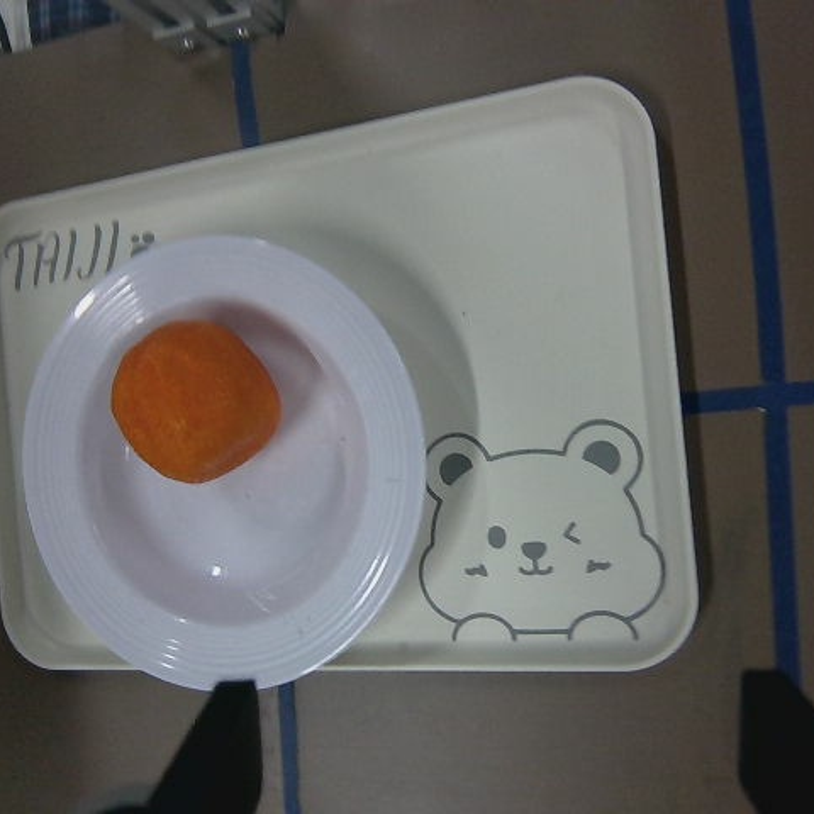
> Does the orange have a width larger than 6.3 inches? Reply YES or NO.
NO
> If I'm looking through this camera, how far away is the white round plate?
16.2 inches
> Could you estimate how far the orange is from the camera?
13.9 inches
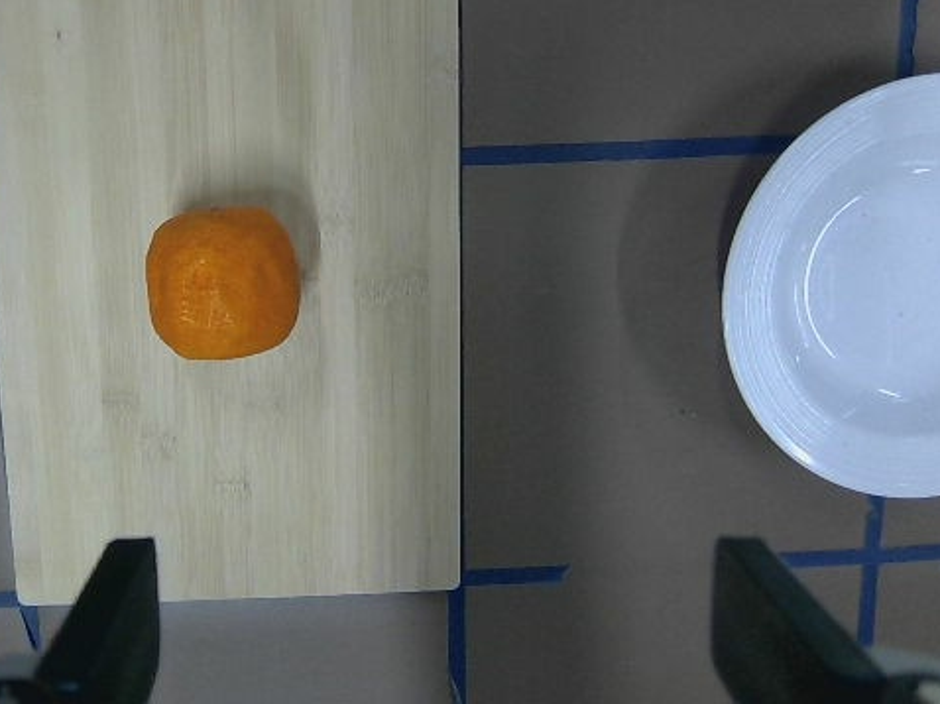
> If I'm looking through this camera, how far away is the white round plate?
19.3 inches
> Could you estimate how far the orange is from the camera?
15.8 inches
